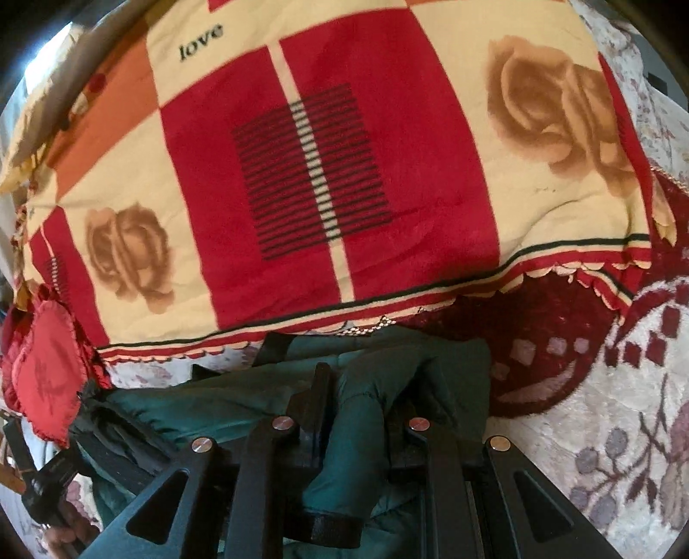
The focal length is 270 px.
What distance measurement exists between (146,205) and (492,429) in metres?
0.399

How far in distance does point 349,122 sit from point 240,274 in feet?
0.563

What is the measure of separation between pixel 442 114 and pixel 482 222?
97 mm

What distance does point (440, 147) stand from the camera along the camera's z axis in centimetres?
17.8

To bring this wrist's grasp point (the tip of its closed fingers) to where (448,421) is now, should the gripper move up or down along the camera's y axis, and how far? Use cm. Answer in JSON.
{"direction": "down", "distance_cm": 2.6}

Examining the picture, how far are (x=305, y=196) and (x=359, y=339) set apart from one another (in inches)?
5.48

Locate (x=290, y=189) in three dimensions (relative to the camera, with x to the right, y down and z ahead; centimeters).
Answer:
(-4.8, -9.9, 21.0)

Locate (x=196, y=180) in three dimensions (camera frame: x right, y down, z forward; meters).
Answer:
(-0.148, -0.123, 0.211)

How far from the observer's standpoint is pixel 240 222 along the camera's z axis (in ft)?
0.737

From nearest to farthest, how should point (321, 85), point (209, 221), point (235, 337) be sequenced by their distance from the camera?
point (321, 85)
point (209, 221)
point (235, 337)

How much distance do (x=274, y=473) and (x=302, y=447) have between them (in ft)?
0.052

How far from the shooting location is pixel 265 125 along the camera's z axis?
0.188m

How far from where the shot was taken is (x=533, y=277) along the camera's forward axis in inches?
7.77

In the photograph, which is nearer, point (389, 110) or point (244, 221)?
point (389, 110)

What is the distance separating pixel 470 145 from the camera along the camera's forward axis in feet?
0.562

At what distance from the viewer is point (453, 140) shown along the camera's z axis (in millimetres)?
173

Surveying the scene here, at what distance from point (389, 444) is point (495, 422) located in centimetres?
13.8

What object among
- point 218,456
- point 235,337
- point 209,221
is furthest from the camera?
point 235,337

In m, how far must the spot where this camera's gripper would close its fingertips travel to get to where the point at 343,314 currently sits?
0.127

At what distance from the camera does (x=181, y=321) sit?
0.899 feet

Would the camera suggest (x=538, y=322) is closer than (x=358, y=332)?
Yes

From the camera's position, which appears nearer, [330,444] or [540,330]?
[330,444]

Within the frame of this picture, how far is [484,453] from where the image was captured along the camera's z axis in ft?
0.218

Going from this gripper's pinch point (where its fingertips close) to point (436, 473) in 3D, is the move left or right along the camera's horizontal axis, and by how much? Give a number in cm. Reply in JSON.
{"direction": "right", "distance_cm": 2.2}

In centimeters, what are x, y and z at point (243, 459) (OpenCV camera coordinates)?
(-3.0, 4.4, 6.3)

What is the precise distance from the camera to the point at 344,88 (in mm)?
169

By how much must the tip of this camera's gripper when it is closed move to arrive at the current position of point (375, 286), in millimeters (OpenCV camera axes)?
(24, -53, 105)
